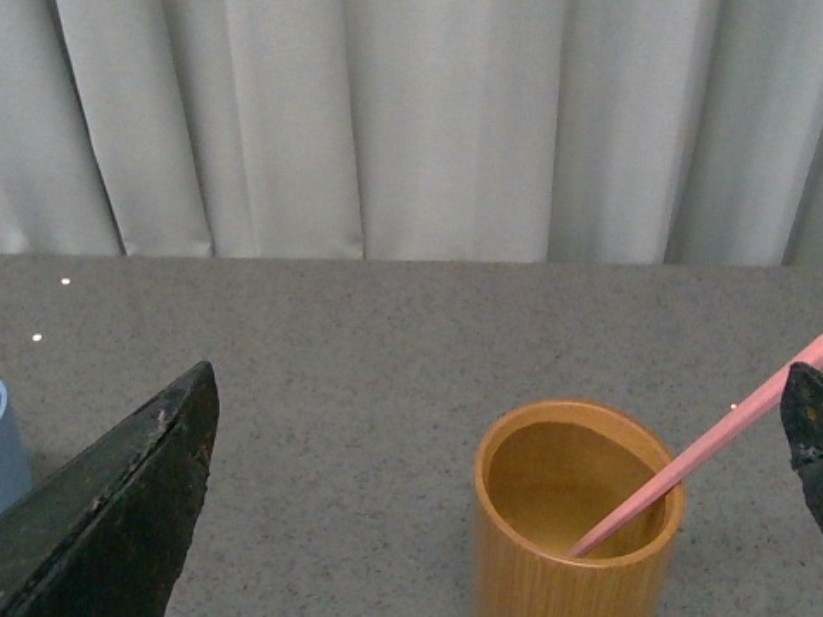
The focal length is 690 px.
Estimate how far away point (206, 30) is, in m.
0.551
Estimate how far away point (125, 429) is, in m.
0.083
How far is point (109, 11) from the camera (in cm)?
50.7
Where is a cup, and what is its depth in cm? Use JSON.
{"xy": [561, 460], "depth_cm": 31.9}
